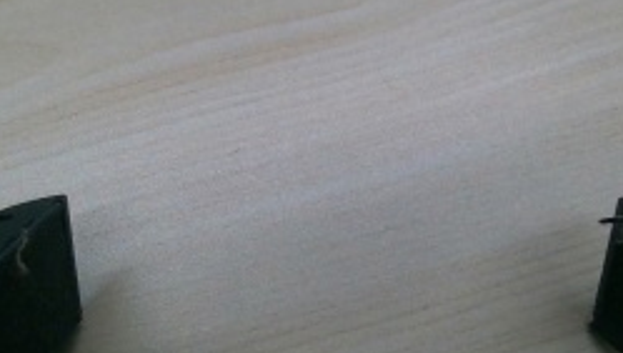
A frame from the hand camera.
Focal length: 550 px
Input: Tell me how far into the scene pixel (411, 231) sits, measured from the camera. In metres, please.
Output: about 0.112 m
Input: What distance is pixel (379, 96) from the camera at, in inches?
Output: about 5.0 in
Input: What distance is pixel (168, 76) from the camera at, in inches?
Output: about 5.0 in
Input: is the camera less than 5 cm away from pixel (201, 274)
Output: no
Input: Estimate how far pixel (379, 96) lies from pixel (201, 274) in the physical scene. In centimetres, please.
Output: about 5.6 cm
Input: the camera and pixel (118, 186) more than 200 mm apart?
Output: no
